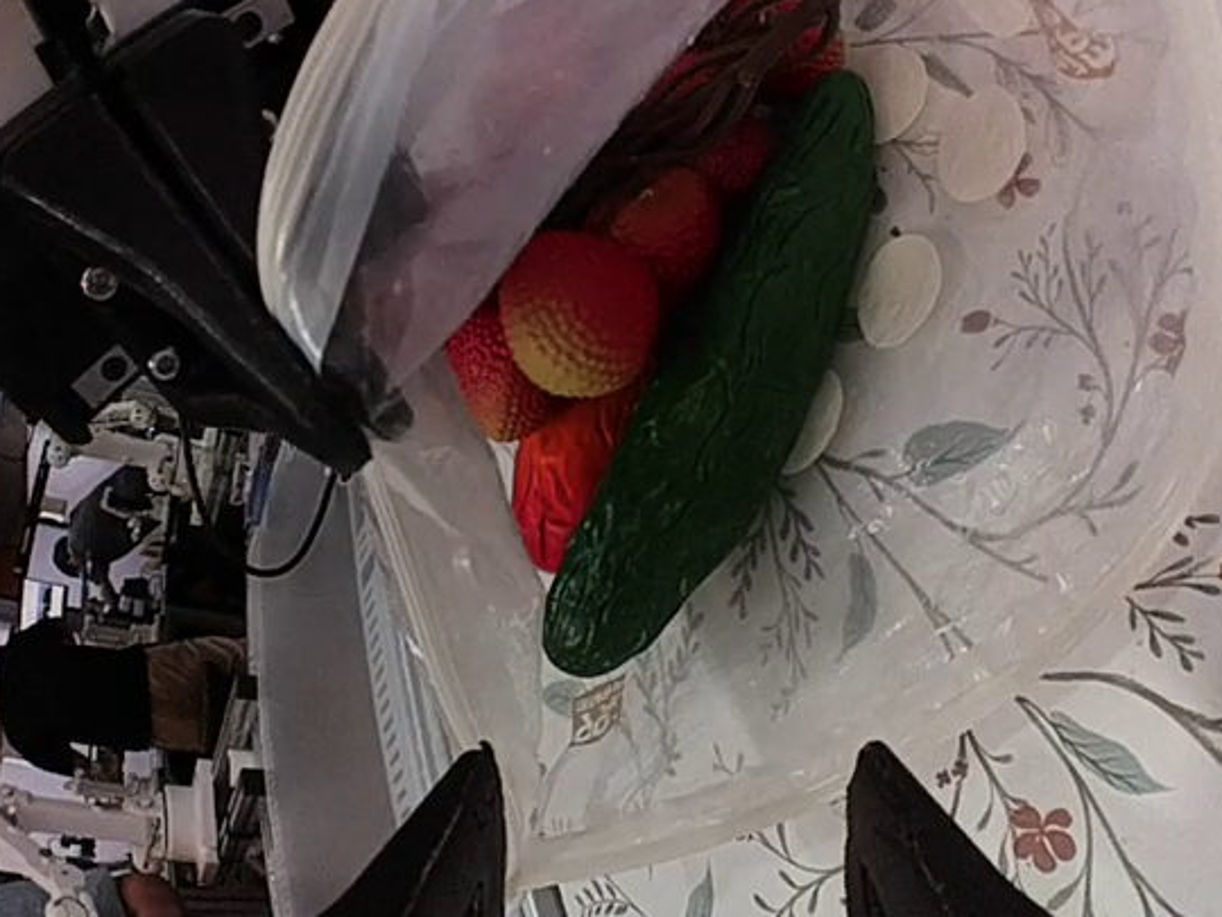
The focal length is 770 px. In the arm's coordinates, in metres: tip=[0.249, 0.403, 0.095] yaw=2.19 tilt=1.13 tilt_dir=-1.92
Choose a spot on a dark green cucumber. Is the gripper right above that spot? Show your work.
Dark green cucumber: pixel (711, 438)
Spot straight below the gripper: (985, 728)
Offset right in the picture: about -0.043 m
Offset up in the picture: about 0.072 m
Picture right, in the arm's axes = (cos(yaw), sin(yaw)) = (cos(2.19), sin(2.19)) = (-0.580, 0.814)
Picture up, in the arm's axes = (-sin(yaw), cos(yaw)) = (-0.814, -0.580)
Move = offset right * picture right + offset up * picture up = -0.043 * (-0.580, 0.814) + 0.072 * (-0.814, -0.580) = (-0.034, -0.077) m
New position = tip + move = (0.249, 0.403) + (-0.034, -0.077) = (0.215, 0.326) m
Distance to move = sqrt((-0.034)^2 + (-0.077)^2) = 0.084 m
Lined up (within 0.02 m)? 0.084 >= 0.02, so no
